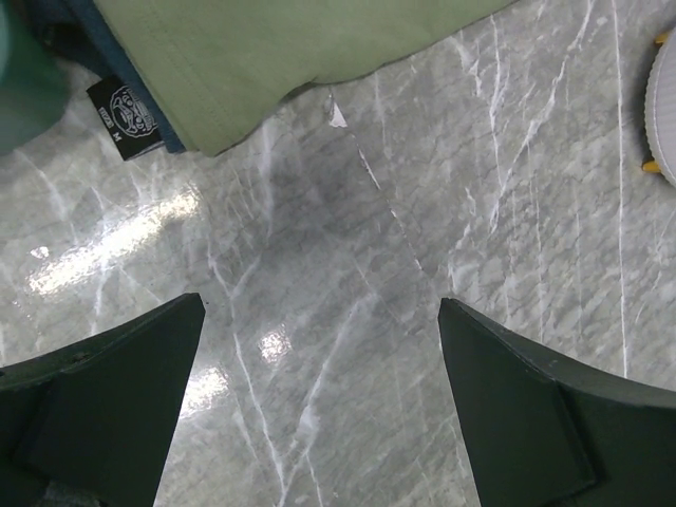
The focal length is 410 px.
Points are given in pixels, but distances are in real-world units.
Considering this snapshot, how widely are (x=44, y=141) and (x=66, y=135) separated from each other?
0.034 ft

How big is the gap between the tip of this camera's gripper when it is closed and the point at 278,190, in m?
0.111

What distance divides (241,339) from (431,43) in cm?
21.0

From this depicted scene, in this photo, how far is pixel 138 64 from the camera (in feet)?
0.660

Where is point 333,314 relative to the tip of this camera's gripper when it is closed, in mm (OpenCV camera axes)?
(4, 19, 110)

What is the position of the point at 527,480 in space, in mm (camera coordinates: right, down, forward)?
(38, 44, 81)

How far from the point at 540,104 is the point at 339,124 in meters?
0.143

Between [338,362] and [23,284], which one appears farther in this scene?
[338,362]

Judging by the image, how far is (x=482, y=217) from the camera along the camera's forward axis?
0.278 m

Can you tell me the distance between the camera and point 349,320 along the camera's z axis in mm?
263

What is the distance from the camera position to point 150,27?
201 mm

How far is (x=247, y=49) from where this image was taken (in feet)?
0.693

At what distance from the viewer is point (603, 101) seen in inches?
11.47

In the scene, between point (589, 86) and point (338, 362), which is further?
point (589, 86)

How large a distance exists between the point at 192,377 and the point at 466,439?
174 millimetres

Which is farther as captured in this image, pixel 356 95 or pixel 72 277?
pixel 356 95

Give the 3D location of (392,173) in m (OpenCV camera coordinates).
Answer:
(0.035, -0.051, 0.258)

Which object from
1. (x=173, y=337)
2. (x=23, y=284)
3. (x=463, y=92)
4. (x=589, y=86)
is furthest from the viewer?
(x=589, y=86)

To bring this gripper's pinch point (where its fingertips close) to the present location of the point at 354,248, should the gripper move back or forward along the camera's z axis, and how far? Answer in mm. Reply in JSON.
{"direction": "forward", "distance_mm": 108}

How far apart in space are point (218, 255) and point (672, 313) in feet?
1.177

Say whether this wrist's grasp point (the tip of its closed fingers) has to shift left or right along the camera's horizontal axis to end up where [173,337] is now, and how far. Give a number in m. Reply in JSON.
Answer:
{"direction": "left", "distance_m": 0.043}

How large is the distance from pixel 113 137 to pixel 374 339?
191mm

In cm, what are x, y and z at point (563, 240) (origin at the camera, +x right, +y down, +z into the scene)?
(16.4, -1.2, 29.7)

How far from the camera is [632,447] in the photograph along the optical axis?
53 millimetres

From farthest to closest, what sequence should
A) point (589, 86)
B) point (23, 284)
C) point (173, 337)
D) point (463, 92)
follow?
point (589, 86) > point (463, 92) > point (23, 284) > point (173, 337)

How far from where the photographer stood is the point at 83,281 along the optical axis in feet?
0.725

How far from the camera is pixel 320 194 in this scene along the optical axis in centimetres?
24.8
